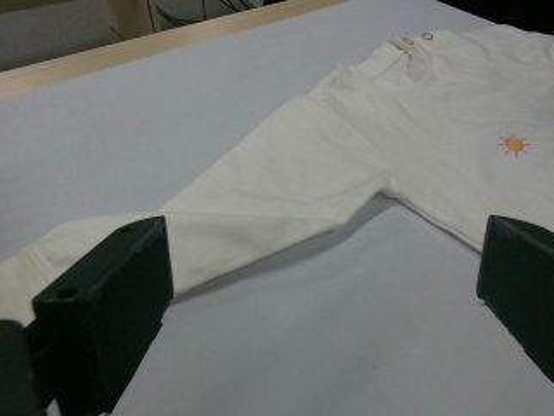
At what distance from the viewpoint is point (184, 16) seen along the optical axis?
2.002m

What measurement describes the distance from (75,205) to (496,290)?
0.248m

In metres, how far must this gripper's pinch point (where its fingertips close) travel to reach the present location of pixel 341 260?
0.114

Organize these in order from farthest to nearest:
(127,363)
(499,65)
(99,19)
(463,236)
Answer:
(99,19) > (499,65) > (463,236) > (127,363)

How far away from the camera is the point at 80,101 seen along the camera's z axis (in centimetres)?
33.4

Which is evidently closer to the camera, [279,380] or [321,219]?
[279,380]

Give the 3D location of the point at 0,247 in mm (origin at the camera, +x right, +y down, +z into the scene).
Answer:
(-162, 23, 228)

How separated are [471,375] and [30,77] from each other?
46.5 centimetres

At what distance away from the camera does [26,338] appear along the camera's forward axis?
0.204ft

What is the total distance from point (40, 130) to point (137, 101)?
7.9 cm

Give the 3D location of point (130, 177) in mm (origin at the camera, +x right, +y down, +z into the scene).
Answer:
(-102, -21, 270)

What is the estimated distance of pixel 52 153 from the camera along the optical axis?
0.287m

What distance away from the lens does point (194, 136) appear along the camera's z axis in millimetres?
303

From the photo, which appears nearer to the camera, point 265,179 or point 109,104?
point 265,179

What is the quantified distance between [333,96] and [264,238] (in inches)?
6.80

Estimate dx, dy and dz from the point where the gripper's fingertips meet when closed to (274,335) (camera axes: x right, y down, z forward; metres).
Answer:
(-0.016, 0.057, 0.078)

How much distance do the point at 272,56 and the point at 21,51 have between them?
6.484ft

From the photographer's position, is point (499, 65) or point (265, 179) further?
point (499, 65)

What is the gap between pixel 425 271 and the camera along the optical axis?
21.7cm

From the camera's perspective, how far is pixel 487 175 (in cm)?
26.7

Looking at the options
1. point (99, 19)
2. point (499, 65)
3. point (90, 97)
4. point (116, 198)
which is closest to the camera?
point (116, 198)

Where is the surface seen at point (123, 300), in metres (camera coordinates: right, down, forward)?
(-0.029, 0.018, 0.074)

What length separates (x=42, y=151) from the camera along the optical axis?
288 mm

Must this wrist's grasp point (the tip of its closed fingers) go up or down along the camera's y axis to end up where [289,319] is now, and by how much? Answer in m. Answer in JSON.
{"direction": "down", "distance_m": 0.051}

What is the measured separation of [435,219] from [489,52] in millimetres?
270

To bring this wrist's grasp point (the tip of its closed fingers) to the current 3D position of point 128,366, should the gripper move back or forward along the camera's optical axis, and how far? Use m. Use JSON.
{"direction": "back", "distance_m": 0.038}

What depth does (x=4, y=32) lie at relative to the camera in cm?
197.7
